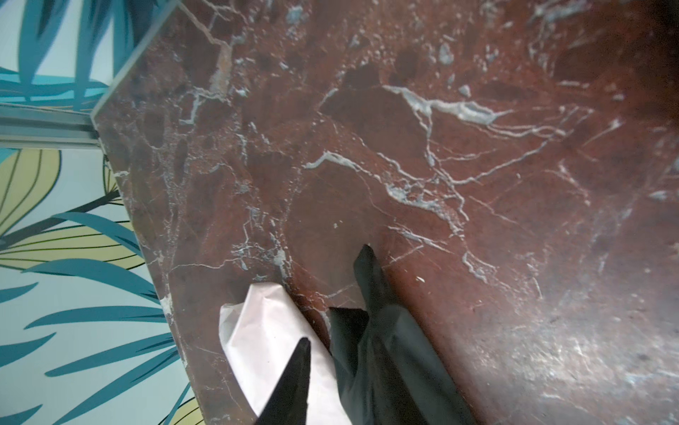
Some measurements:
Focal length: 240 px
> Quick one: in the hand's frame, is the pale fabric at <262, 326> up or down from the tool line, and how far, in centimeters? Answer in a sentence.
For the arm to point straight at the pale fabric at <262, 326>, its up/down shift in the gripper's own frame is 5.3 cm down.
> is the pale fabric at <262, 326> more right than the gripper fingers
no
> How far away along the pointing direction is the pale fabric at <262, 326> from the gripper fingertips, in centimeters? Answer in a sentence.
Ignoring sideways offset, the pale fabric at <262, 326> is ahead of the fingertips along the approach axis by 5.1 cm.
